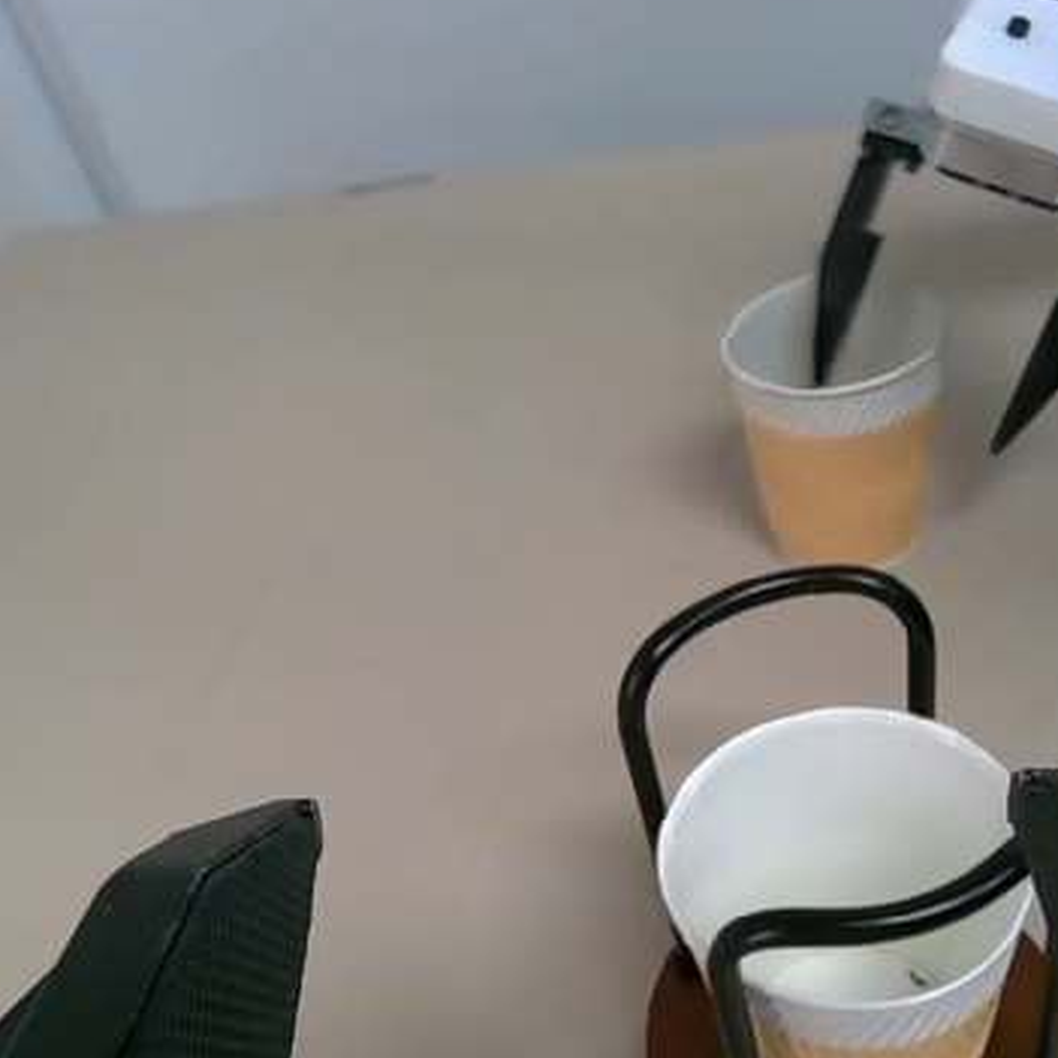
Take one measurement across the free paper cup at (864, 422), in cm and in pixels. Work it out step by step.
Actual span ≈ 5.9 cm
Opposite edges: (743, 418), (932, 425)
Span in the image = √((932 - 743)² + (425 - 418)²) = 189 px
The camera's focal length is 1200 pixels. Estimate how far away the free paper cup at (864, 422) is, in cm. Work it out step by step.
Distance from the camera = focal length · actual span / span in the image = 1200 · 5.9 / 189 = 37.5 cm
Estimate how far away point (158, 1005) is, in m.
0.069
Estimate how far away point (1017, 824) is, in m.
0.107
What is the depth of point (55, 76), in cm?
83.8
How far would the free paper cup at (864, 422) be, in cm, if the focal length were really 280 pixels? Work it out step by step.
Distance from the camera = focal length · actual span / span in the image = 280 · 5.9 / 189 = 8.7 cm
